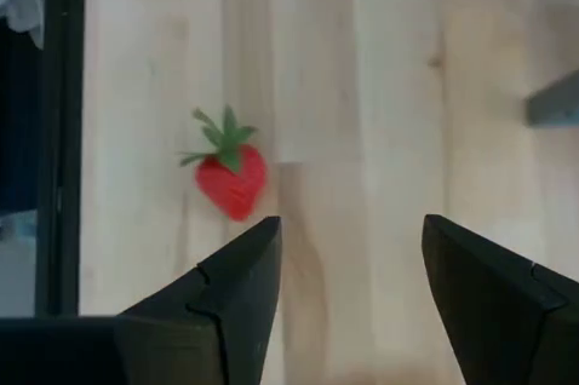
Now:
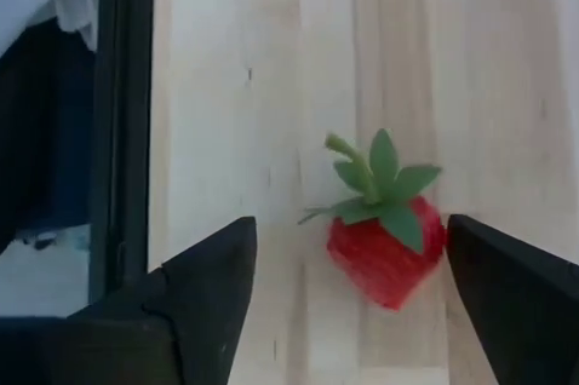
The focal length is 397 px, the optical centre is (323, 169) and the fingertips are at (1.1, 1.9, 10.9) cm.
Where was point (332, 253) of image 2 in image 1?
[200, 184]
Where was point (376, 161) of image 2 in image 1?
[225, 126]
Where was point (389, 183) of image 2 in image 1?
[229, 137]
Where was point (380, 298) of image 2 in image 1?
[231, 213]
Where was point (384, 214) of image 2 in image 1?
[227, 157]
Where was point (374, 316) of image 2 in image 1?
[230, 226]
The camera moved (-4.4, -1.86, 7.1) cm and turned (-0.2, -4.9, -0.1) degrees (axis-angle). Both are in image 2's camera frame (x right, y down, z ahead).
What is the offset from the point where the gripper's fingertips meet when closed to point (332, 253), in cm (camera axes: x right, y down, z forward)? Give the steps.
Match in image 1: (200, 184)
Lens distortion: small
Corrected for the turn = (200, 184) rotated by (0.2, 4.9, 0.1) degrees = (236, 182)
Parallax in x = 236 - 332 = -96 px
Pixels from centre = 236 - 323 = -87 px
Depth = (focal length · move right - pixels from centre · move ahead) / parallax = (397 · (-4.4) - (-87) · 7.1) / (-96) = (-1746.8 - (-617.7)) / (-96) = -1129.1 / (-96) = 11.8 cm
Right of the camera = (x - centre x) · depth / focal length = (332 - 323) · 11.8 / 397 = 0.3 cm
Down from the camera = (y - centre y) · depth / focal length = (253 - 169) · 11.8 / 397 = 2.5 cm
Offset = (right, down, depth) - fingertips = (0.3, 2.5, 11.8) - (1.1, 1.9, 10.9) = (-0.8, 0.6, 0.9) cm
Is that point where the fingertips would close? maybe
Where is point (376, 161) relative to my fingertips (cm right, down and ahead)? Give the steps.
Match in image 1: (225, 126)
Lens distortion: small
Corrected for the turn = (225, 126) rotated by (0.2, 4.9, 0.1) degrees = (260, 125)
Parallax in x = 260 - 376 = -116 px
Pixels from centre = 260 - 323 = -63 px
Depth = (focal length · move right - pixels from centre · move ahead) / parallax = (397 · (-4.4) - (-63) · 7.1) / (-116) = (-1746.8 - (-447.3)) / (-116) = -1299.5 / (-116) = 11.2 cm
Right of the camera = (x - centre x) · depth / focal length = (376 - 323) · 11.2 / 397 = 1.5 cm
Down from the camera = (y - centre y) · depth / focal length = (161 - 169) · 11.2 / 397 = -0.2 cm
Offset = (right, down, depth) - fingertips = (1.5, -0.2, 11.2) - (1.1, 1.9, 10.9) = (0.4, -2.1, 0.3) cm
Is that point where the fingertips would close? no
